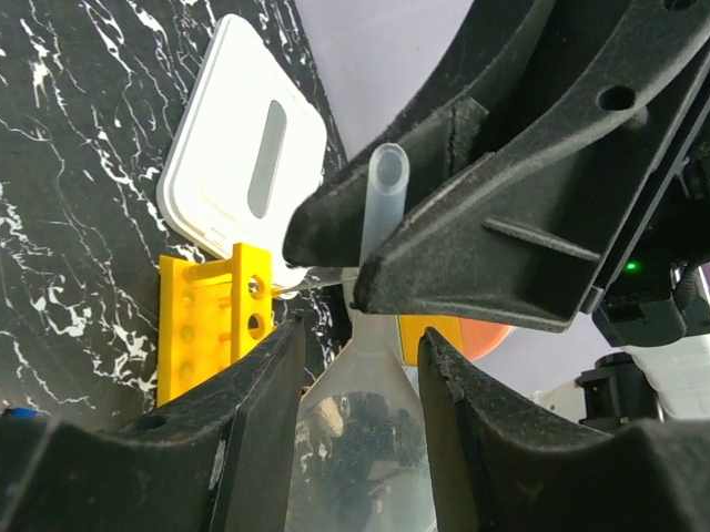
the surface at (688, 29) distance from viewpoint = 11.5 cm
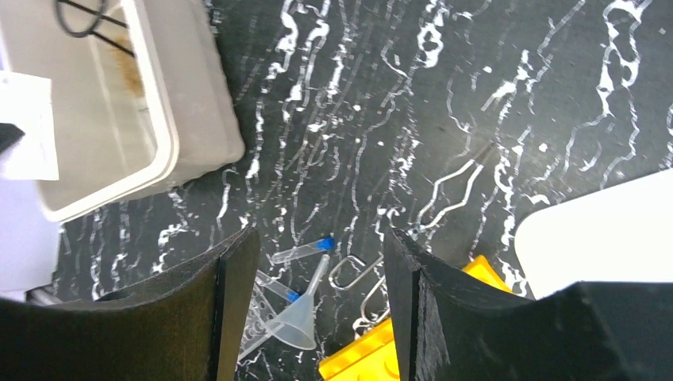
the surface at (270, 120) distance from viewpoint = 42.8 cm
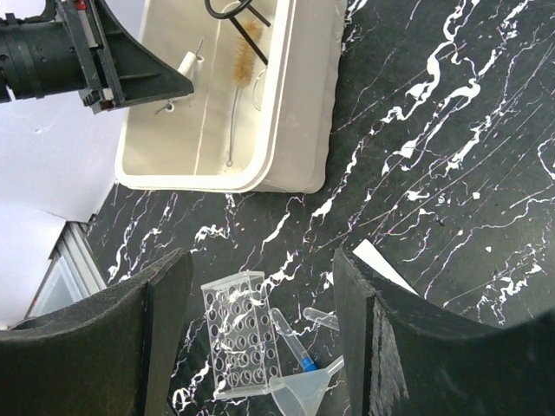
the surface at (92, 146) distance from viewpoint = 68.2 cm
